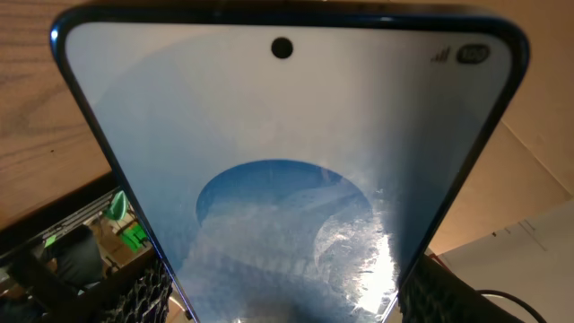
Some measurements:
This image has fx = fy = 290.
[request] The spot at (30,290) and the spot at (148,307): distance?
1. 15.4 cm
2. 7.5 cm
3. 31.6 cm
4. 64.6 cm
[reply] 3. 31.6 cm
[request] The spot at (542,223) or the spot at (185,36), farther from camera?
1. the spot at (542,223)
2. the spot at (185,36)
[reply] 1. the spot at (542,223)
[request] What distance separates the spot at (30,290) from the camera?
1. 137.1 cm
2. 29.0 cm
3. 81.6 cm
4. 48.6 cm
[reply] 2. 29.0 cm
[request] Report the point-to-point distance between the spot at (459,242) and the spot at (542,223).
1. 58.0 cm
2. 120.5 cm
3. 13.4 cm
4. 27.9 cm
[reply] 1. 58.0 cm
[request] Where along the depth axis is the spot at (148,307), counting from the camera?
1. 4.9 cm
2. 8.2 cm
[reply] 2. 8.2 cm
